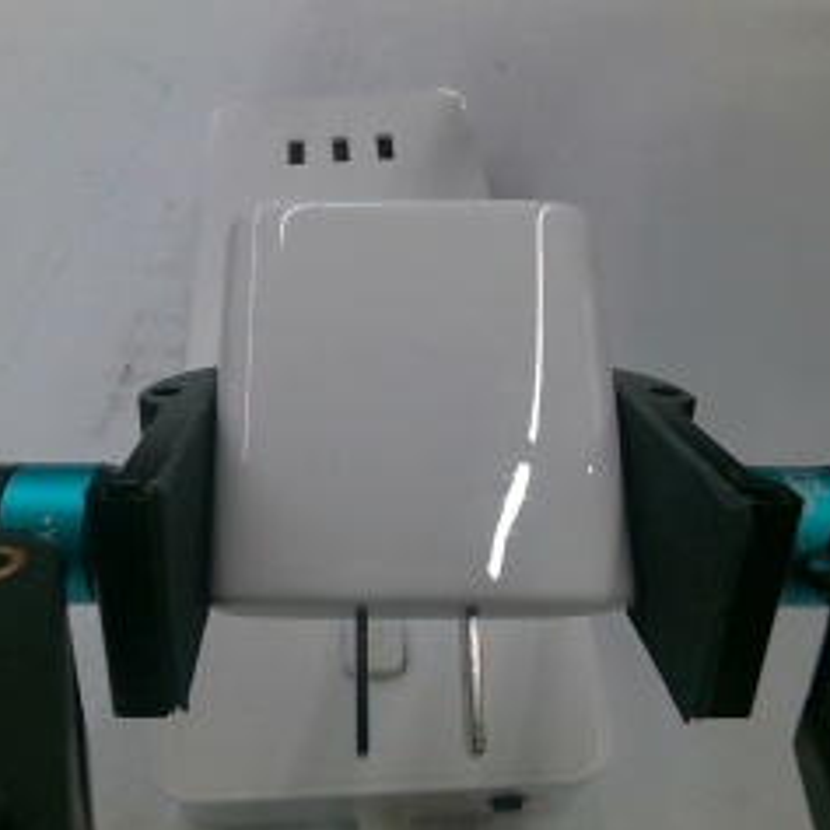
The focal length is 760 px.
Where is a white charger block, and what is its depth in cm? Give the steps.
Position in the image: (418, 485)
Endpoints: (423, 204), (423, 611)
Apparent size = 611 - 204 = 407 px
True size ≈ 5.1 cm
Depth = focal length * true size / apparent size = 760 * 5.1 / 407 = 9.5 cm
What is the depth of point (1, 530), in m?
0.081
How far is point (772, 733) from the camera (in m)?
0.165
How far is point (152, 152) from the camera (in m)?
0.292
